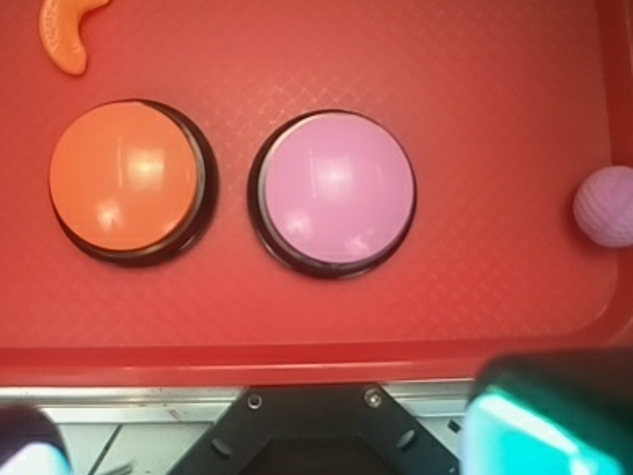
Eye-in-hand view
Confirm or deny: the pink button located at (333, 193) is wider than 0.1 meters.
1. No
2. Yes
1. No
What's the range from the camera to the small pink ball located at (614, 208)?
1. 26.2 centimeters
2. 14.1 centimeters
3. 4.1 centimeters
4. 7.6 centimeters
1. 26.2 centimeters
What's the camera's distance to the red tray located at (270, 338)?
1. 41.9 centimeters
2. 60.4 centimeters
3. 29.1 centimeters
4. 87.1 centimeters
3. 29.1 centimeters
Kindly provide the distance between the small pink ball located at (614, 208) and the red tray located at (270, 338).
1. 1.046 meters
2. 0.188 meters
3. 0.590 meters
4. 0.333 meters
2. 0.188 meters
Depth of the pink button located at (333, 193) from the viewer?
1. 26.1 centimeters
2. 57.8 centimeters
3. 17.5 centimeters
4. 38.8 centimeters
1. 26.1 centimeters
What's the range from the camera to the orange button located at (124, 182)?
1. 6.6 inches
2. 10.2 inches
2. 10.2 inches
